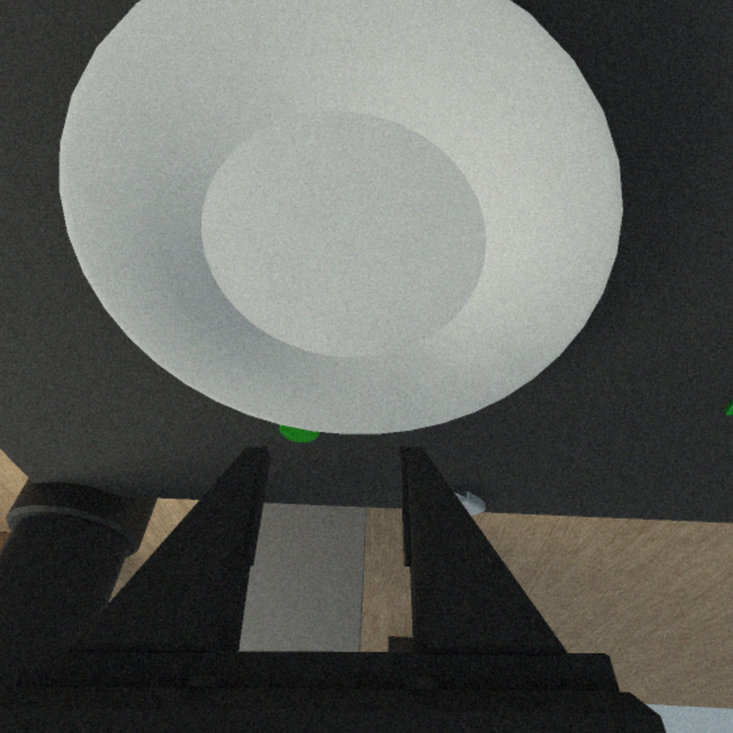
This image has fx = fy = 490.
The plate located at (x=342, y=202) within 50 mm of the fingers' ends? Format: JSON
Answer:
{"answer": false}
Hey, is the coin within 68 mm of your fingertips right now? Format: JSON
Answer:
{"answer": false}
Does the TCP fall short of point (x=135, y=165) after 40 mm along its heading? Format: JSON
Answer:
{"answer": true}
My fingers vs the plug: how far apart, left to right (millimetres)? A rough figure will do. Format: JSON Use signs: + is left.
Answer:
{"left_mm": -73}
